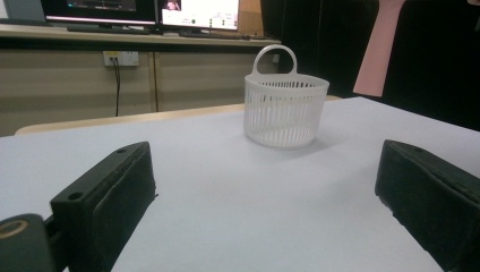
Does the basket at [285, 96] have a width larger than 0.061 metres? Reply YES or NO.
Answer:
YES.
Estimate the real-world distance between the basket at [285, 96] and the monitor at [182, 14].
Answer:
1.628 metres.
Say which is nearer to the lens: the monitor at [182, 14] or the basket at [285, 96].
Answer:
The basket.
